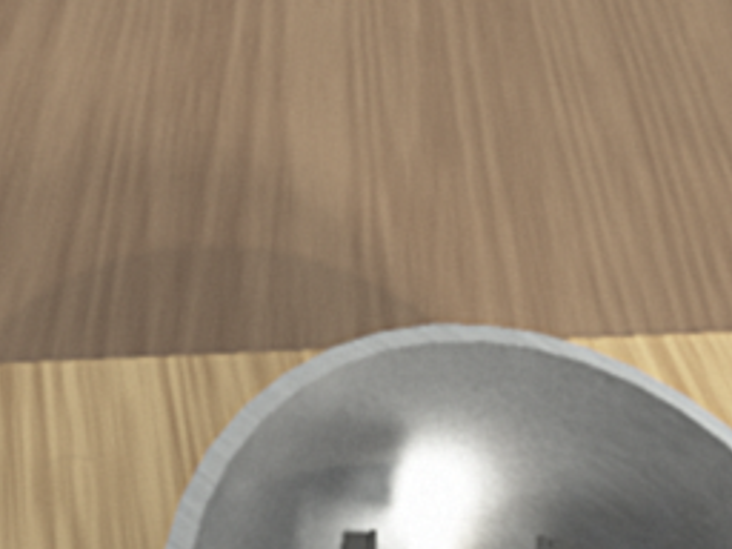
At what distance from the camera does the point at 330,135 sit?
0.244m

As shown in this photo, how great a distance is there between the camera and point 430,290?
219 mm

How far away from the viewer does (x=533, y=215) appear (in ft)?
0.797

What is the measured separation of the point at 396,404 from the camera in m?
0.164
